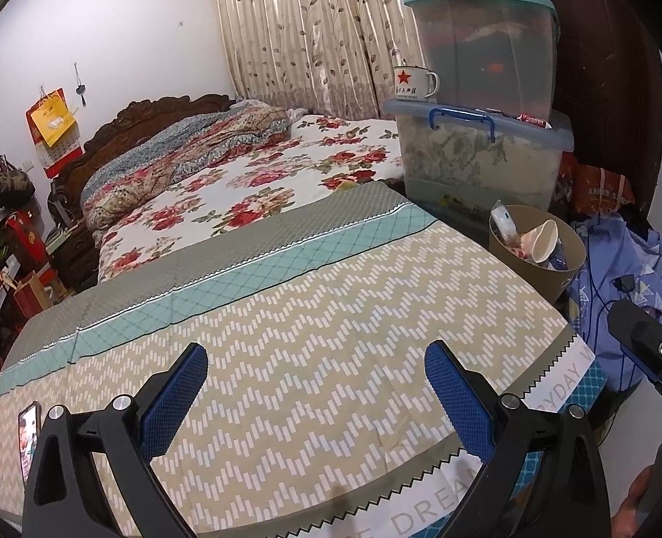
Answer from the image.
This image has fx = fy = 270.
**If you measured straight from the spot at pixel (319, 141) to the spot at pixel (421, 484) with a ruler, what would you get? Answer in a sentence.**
The vector from the spot at pixel (319, 141) to the spot at pixel (421, 484) has a length of 138.2 cm.

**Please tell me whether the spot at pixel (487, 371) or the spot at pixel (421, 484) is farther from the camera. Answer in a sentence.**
Ranking the spot at pixel (487, 371) and the spot at pixel (421, 484) by depth, the farther comes out as the spot at pixel (487, 371).

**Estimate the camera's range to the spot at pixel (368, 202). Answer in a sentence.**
In this image, the depth of the spot at pixel (368, 202) is roughly 54.5 cm.

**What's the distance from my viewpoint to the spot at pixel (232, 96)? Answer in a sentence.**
The spot at pixel (232, 96) appears at a camera distance of 200.1 cm.

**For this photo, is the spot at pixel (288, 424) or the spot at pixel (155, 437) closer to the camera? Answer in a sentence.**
Of the spot at pixel (288, 424) and the spot at pixel (155, 437), nearest the camera position is the spot at pixel (155, 437).

